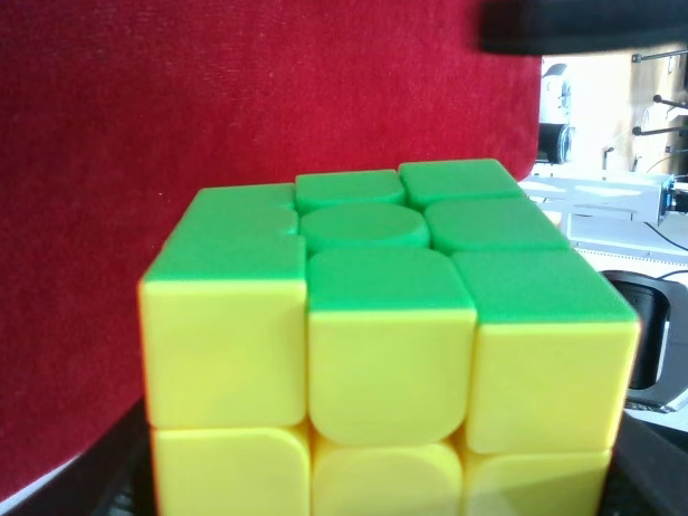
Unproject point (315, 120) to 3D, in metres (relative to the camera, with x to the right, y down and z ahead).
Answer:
(-0.020, -0.096, 0.476)

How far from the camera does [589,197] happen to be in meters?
1.19

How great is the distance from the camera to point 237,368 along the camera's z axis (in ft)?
0.24

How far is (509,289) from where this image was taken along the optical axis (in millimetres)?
77

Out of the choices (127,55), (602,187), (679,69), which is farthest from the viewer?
(679,69)

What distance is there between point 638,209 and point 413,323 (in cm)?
117.1

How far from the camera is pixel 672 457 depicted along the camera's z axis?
75mm

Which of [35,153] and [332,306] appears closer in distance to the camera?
[332,306]

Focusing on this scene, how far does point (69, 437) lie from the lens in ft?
1.13

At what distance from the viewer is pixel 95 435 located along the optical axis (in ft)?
1.17

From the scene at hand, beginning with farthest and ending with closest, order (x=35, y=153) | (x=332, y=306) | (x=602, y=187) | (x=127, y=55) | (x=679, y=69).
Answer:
(x=679, y=69) > (x=602, y=187) > (x=127, y=55) > (x=35, y=153) > (x=332, y=306)

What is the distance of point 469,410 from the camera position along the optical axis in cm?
7.6

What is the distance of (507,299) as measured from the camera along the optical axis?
74 millimetres

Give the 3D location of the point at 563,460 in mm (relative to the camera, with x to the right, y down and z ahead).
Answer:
(25, 23, 77)

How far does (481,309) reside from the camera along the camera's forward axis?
0.237 feet

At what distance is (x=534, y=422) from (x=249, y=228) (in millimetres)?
42

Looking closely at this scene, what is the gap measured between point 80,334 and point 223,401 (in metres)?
0.29

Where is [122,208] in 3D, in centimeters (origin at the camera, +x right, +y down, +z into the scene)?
(-11.3, -2.5, 34.9)

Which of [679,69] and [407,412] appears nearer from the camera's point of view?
[407,412]

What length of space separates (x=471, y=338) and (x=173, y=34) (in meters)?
0.33

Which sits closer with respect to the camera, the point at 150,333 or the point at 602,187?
the point at 150,333

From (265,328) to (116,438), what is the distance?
0.076ft
